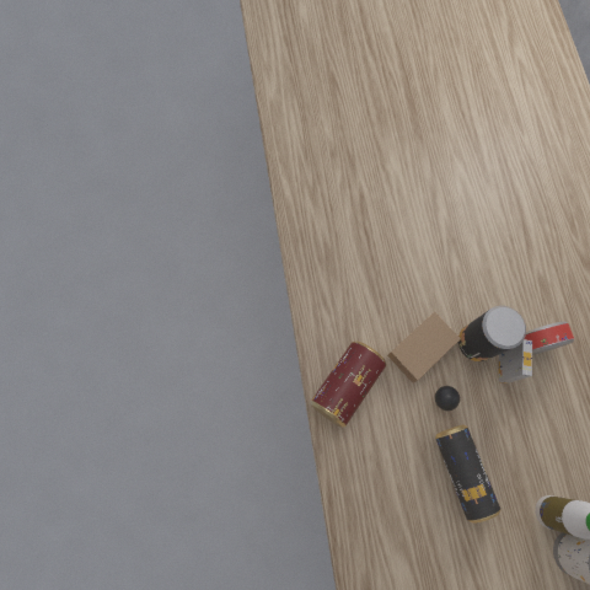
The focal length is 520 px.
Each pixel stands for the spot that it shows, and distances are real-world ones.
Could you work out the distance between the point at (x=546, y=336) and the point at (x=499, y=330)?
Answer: about 99 mm
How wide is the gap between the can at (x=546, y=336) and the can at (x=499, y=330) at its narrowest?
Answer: about 20 mm
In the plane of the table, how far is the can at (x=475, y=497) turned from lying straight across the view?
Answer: about 72°
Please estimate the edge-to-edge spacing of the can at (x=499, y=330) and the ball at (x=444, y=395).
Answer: about 61 mm
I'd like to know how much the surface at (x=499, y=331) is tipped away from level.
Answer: about 0°
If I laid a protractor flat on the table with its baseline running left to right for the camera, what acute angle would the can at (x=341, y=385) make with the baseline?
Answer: about 54°
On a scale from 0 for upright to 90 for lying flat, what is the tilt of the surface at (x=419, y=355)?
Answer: about 90°
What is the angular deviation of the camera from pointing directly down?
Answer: about 17°
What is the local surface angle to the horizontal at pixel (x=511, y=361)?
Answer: about 90°
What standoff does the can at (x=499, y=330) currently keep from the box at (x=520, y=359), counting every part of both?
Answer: about 7 mm
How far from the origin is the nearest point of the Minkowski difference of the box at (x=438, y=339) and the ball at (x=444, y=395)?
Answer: about 33 mm
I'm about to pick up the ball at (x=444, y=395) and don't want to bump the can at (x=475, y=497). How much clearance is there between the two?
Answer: about 26 mm
